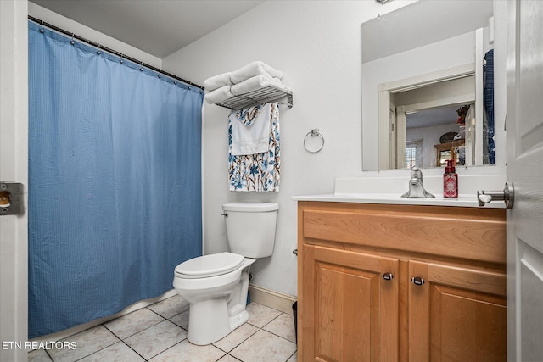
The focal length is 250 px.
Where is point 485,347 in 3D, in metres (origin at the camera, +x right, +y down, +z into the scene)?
(0.68, 0.53, 0.81)

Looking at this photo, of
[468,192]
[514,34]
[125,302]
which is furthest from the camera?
[125,302]

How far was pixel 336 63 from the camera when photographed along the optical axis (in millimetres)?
1628

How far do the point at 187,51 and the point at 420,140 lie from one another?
2287 mm

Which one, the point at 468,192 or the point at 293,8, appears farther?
the point at 293,8

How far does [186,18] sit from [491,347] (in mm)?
2706

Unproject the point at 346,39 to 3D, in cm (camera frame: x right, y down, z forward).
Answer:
(47, -88, 158)

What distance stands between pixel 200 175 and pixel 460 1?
2.11 metres

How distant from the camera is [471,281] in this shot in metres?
0.83

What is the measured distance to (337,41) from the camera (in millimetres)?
1624

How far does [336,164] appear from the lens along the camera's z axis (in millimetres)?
1632

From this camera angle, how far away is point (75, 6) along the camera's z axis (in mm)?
1968

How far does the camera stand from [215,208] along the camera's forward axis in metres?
2.32

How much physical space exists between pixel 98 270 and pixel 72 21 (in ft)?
6.75

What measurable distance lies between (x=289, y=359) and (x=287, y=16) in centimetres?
221

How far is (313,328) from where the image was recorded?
1.16 metres

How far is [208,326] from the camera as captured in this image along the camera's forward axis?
4.92 ft

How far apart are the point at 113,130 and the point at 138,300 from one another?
125 centimetres

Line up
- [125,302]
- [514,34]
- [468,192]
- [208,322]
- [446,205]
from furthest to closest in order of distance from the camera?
[125,302] > [208,322] > [468,192] > [446,205] > [514,34]

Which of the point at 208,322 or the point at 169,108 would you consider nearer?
the point at 208,322

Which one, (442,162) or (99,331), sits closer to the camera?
(442,162)

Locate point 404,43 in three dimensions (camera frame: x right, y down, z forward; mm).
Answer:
(744, -770, 1427)

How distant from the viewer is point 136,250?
73.6 inches
